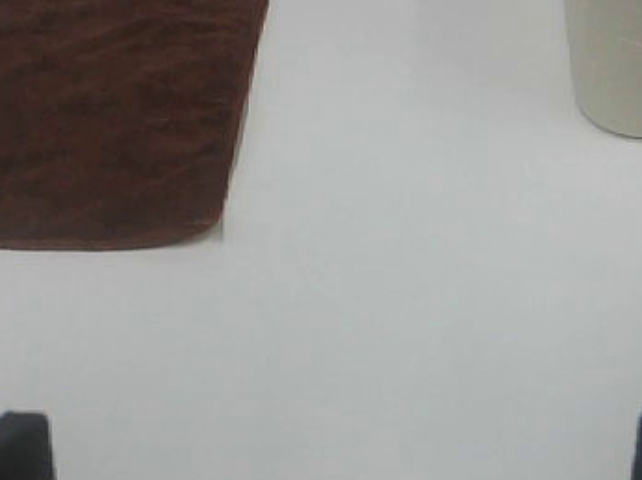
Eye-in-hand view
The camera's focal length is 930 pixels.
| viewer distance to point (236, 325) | 415mm |
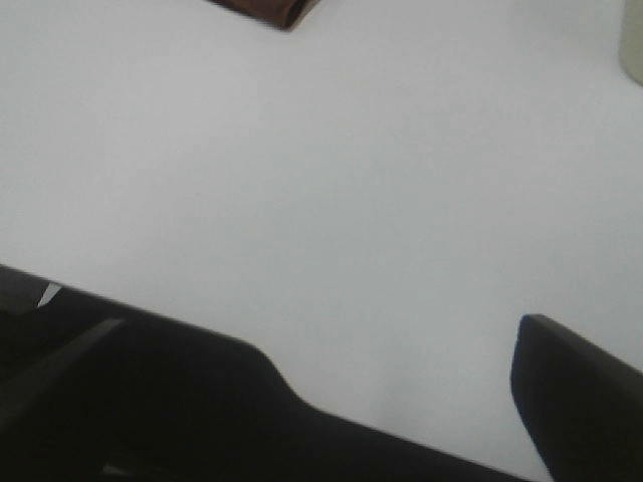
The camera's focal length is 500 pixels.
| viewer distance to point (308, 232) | 361mm |
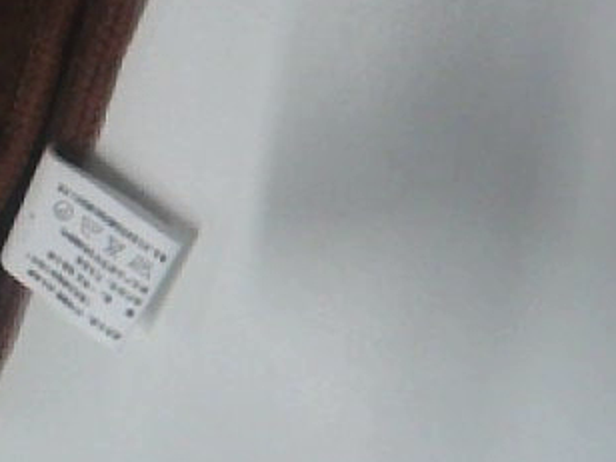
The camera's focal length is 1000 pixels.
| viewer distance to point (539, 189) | 157mm |
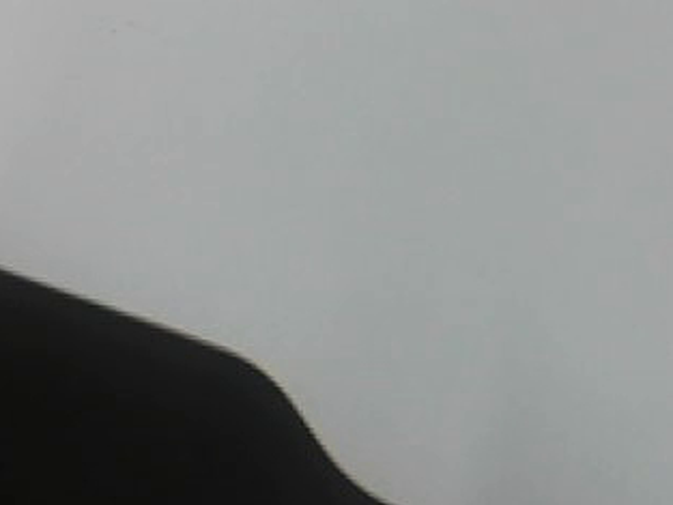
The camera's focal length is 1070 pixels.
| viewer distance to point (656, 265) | 318mm |
